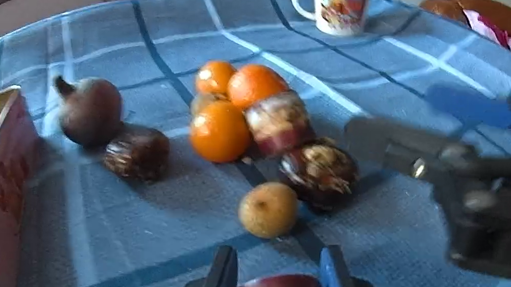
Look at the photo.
Q1. Suppose a haze effect is added that grows stronger toward the top of the picture; which of the dark wrinkled fruit at 138,152 or the small brown fruit at 268,209 looks hazier?
A. the dark wrinkled fruit B. the small brown fruit
A1. A. the dark wrinkled fruit

Q2. Reading the picture as a north-up map, is the dark wrinkled fruit at 138,152 further north than the small brown fruit at 268,209?
A. yes B. no
A2. A. yes

Q3. Which way would a fan aimed from the small brown fruit at 268,209 at the dark wrinkled fruit at 138,152 push the air, right or left as seen by the camera?
A. right B. left
A3. B. left

Q4. Sliding the small brown fruit at 268,209 toward the dark wrinkled fruit at 138,152? Push it right or left, as the camera sees it?
A. left B. right
A4. A. left

